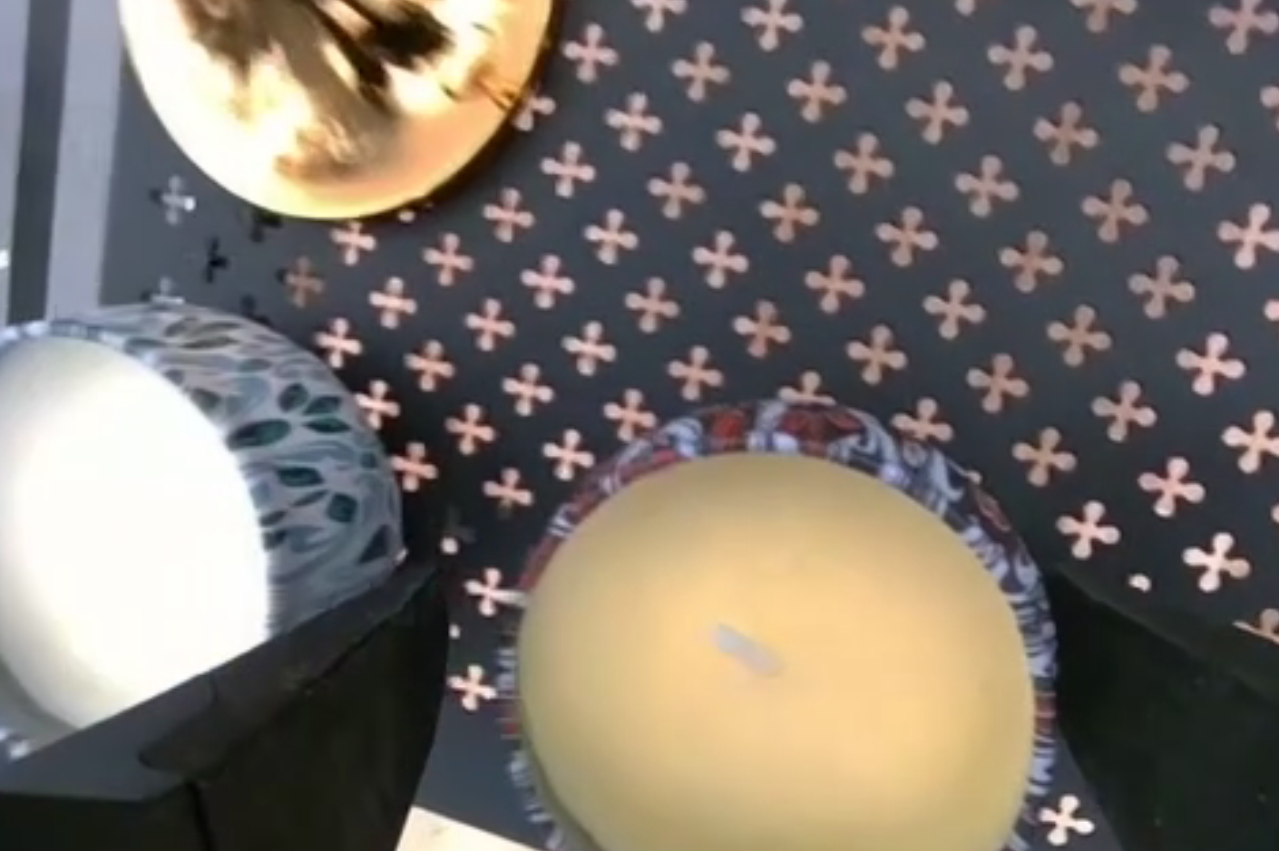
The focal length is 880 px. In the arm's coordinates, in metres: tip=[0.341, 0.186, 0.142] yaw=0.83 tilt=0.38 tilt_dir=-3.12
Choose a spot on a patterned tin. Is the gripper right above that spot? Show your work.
Patterned tin: at (744, 678)
Going straight down, the gripper lands at: (752, 608)
Gap right in the image ≈ 0.002 m
Gap up in the image ≈ -0.004 m
Image right, in the arm's axes = (cos(yaw), sin(yaw)) = (cos(0.83), sin(0.83)) = (0.675, 0.738)
Image up, in the arm's axes = (-sin(yaw), cos(yaw)) = (-0.738, 0.675)
Move = gap right × image right + gap up × image up = 0.002 × (0.675, 0.738) + (-0.004) × (-0.738, 0.675) = (0.004, -0.001) m
New position = tip + move = (0.341, 0.186) + (0.004, -0.001) = (0.345, 0.185) m
Distance to move = √(0.004² + (-0.001)²) = 0.004 m
Lined up (within 0.02 m)? 0.004 < 0.02, so yes
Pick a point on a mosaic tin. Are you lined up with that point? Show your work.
Mosaic tin: at (66, 512)
Going straight down, the gripper lands at: (752, 608)
Gap right in the image ≈ -0.086 m
Gap up in the image ≈ 0.012 m
Image right, in the arm's axes = (cos(yaw), sin(yaw)) = (cos(0.83), sin(0.83)) = (0.675, 0.738)
Image up, in the arm's axes = (-sin(yaw), cos(yaw)) = (-0.738, 0.675)
Move = gap right × image right + gap up × image up = -0.086 × (0.675, 0.738) + 0.012 × (-0.738, 0.675) = (-0.067, -0.055) m
New position = tip + move = (0.341, 0.186) + (-0.067, -0.055) = (0.274, 0.131) m
Distance to move = √((-0.067)² + (-0.055)²) = 0.087 m
Lined up (within 0.02 m)? 0.087 ≥ 0.02, so no
